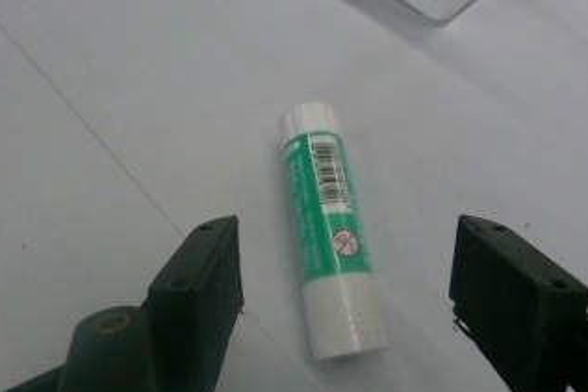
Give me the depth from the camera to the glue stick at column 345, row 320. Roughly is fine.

0.13 meters

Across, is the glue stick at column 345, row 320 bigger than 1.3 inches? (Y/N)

N

